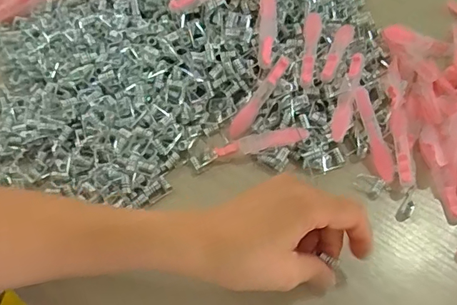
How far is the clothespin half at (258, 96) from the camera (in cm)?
39.0
